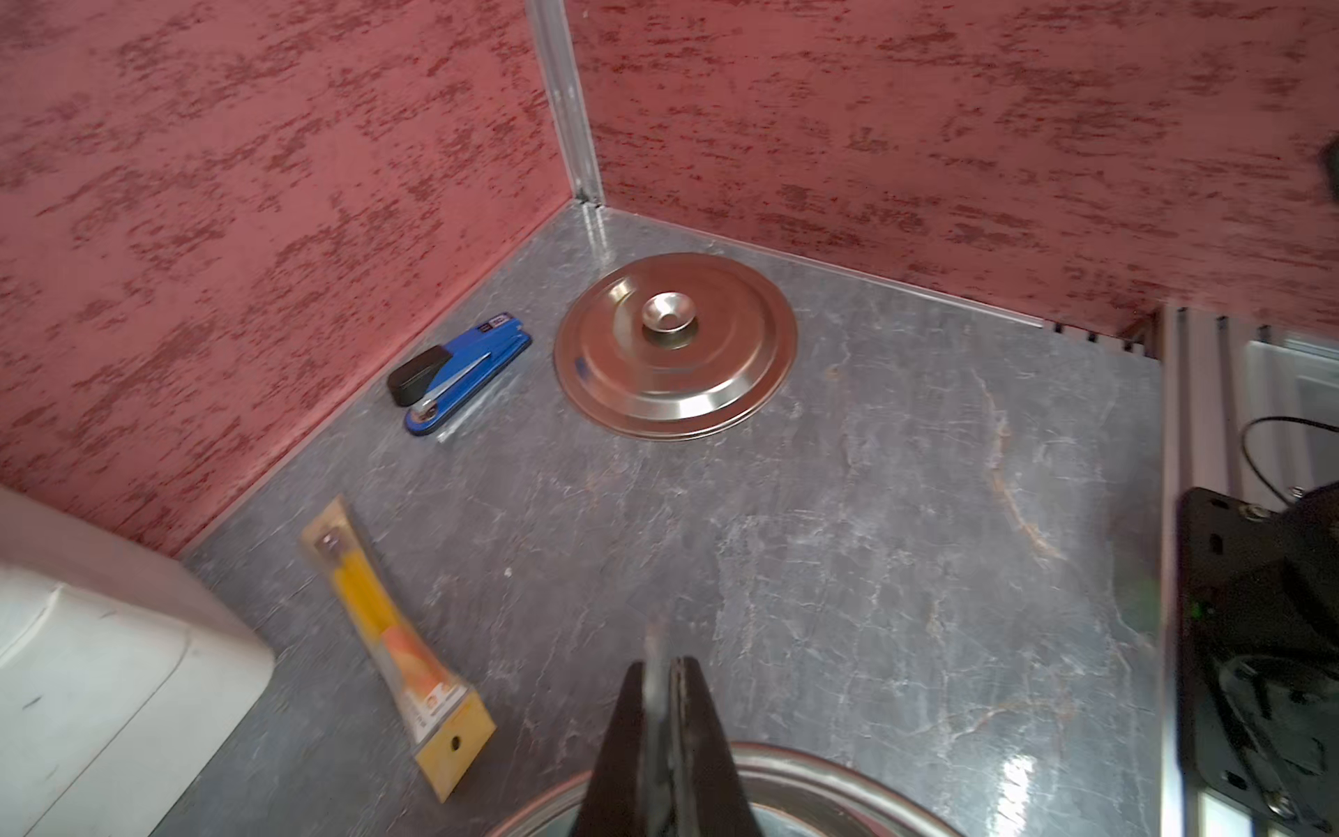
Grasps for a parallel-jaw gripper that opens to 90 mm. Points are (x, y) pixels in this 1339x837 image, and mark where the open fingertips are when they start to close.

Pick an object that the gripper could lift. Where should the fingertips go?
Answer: [[353, 651], [414, 594]]

